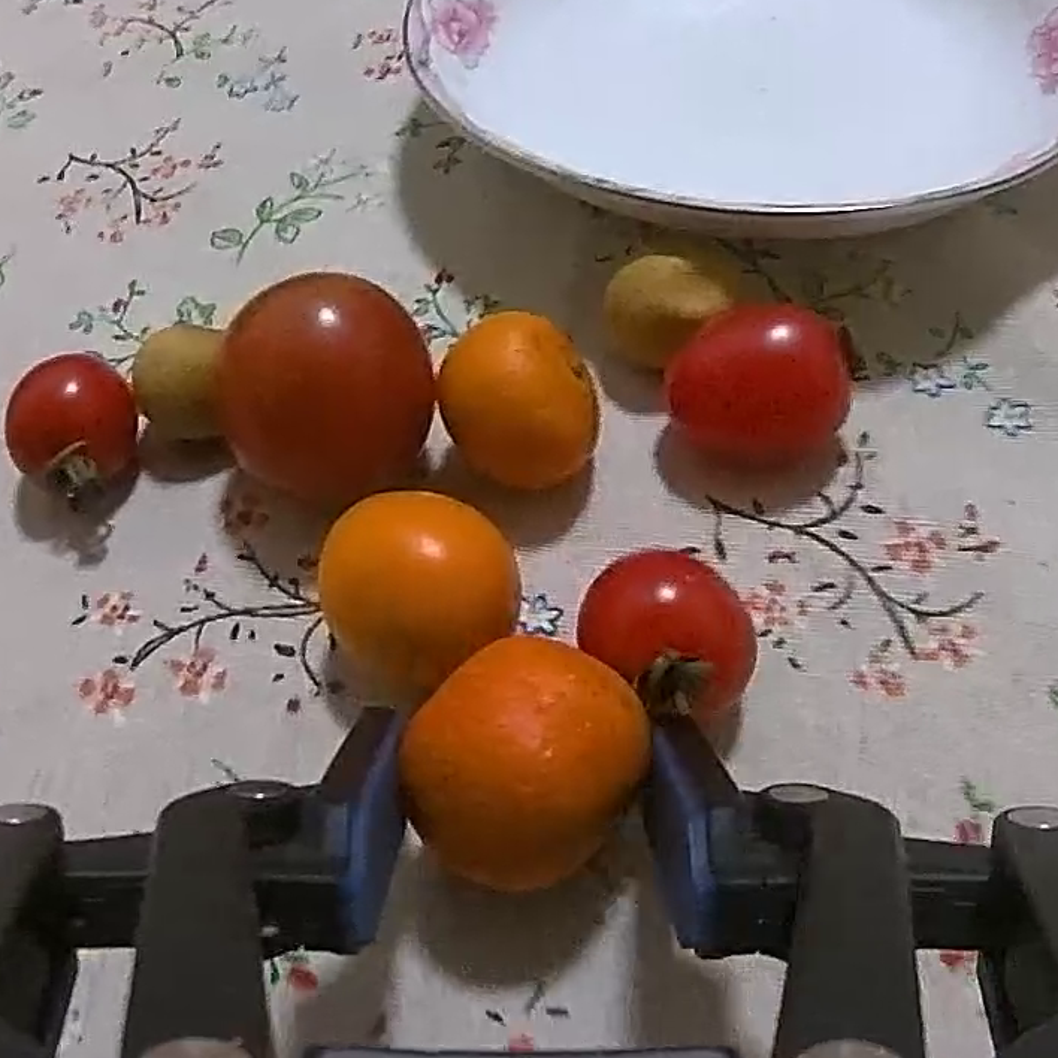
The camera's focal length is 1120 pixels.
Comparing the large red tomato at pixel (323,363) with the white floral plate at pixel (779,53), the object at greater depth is the white floral plate.
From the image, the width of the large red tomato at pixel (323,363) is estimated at 3.8 centimetres.
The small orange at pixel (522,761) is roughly 3.0 centimetres across.
